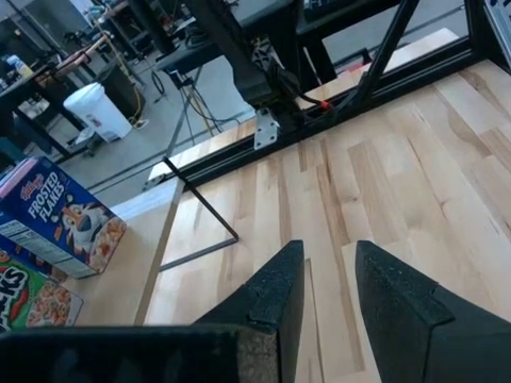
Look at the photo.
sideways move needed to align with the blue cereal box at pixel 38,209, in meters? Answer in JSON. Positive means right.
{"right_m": -0.267}
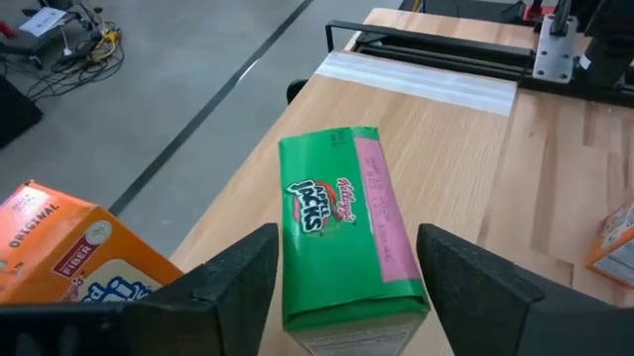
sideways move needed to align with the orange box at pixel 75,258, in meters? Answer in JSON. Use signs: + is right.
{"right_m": -0.101}
